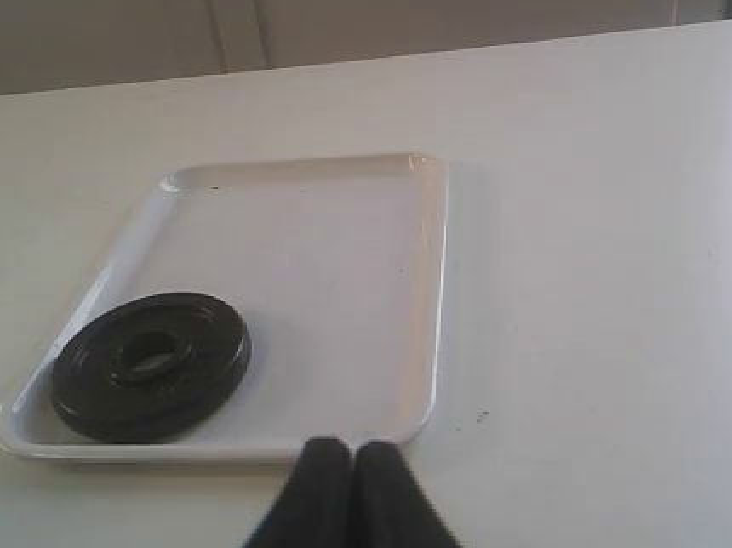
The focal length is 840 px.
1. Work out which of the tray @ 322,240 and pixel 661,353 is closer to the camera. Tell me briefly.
It looks like pixel 661,353 is nearer.
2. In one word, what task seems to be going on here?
Manipulation
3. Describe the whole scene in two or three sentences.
A shallow white tray with rounded corners sits on a pale, flat surface. A round black disc with a hole in its middle, like a weight plate, lies in the tray's near left corner. The dark tips of a gripper show at the bottom of the photo.
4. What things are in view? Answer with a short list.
White tray, black disc, pale tabletop, dark gripper tips
